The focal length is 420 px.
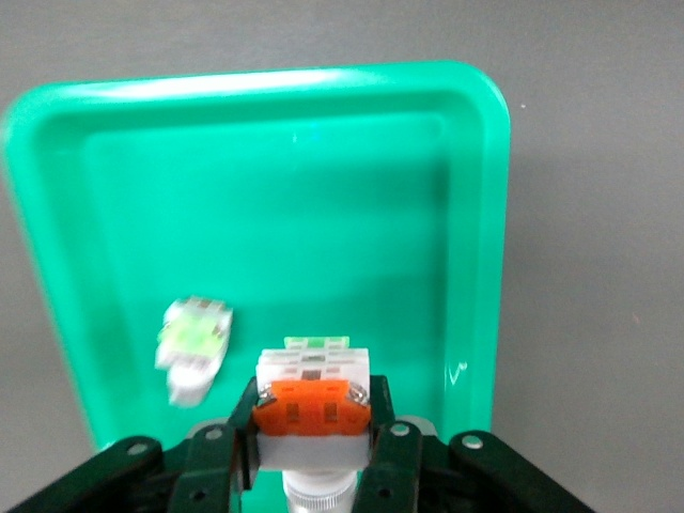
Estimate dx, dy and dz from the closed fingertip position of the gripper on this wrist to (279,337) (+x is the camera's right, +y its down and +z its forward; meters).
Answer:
(-0.035, -0.009, 0.123)

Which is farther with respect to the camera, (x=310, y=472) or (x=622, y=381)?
(x=622, y=381)

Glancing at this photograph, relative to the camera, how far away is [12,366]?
28.5 cm

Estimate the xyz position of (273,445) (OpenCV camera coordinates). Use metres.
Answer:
(-0.023, 0.058, 0.130)

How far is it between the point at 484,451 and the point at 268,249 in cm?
19.0

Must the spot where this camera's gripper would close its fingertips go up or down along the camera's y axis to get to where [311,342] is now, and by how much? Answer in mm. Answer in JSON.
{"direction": "up", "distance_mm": 34}

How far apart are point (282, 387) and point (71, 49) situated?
223 millimetres

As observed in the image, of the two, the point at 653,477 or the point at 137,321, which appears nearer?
the point at 137,321

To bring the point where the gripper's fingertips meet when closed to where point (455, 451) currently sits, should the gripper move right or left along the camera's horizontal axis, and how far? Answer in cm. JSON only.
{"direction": "right", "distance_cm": 3.9}

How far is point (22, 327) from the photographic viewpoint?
0.905 ft

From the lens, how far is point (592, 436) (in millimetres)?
330

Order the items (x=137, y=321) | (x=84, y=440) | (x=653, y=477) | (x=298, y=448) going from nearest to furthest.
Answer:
1. (x=298, y=448)
2. (x=137, y=321)
3. (x=84, y=440)
4. (x=653, y=477)

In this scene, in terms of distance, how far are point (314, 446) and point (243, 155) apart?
0.176 metres

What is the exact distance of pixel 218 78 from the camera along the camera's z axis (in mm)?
209

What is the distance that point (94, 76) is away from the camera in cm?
22.8

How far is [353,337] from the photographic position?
29.0 cm

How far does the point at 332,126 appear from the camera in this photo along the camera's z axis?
0.243 meters

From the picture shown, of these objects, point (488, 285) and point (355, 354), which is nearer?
point (355, 354)

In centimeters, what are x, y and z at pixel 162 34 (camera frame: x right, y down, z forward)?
(-9.9, -12.3, 22.3)

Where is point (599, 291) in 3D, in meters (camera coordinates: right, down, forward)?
(0.178, 0.021, 0.287)

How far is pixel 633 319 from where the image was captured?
296 mm

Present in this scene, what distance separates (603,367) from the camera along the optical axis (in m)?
0.309

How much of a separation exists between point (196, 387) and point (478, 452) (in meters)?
0.205

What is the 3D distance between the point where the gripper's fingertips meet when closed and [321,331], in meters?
0.123

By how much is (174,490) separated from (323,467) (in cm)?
5.4

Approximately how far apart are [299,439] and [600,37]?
265 millimetres

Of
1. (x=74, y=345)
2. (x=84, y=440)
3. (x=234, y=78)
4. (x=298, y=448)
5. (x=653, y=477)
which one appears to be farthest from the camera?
(x=653, y=477)
